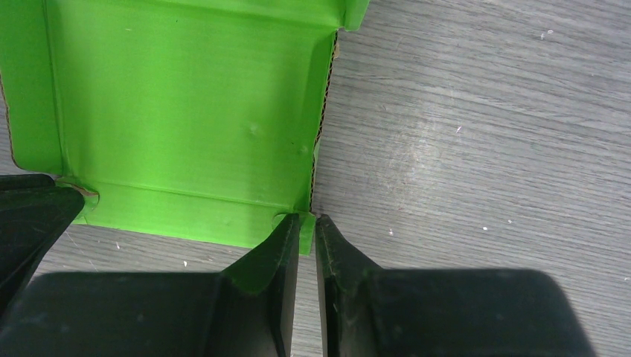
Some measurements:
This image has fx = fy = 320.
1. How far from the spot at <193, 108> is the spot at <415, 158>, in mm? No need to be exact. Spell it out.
Ninety-nine millimetres.
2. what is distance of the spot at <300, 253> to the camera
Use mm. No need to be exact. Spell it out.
One hundred fifty-six millimetres.
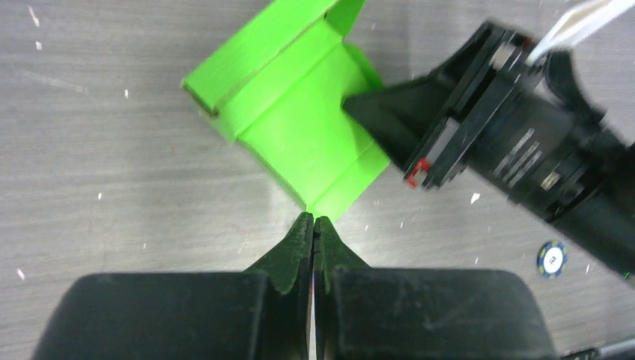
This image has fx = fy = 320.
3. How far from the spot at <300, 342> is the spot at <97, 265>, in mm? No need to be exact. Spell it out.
Two hundred twenty-three millimetres.
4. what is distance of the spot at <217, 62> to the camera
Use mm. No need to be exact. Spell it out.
One hundred sixty-six millimetres.
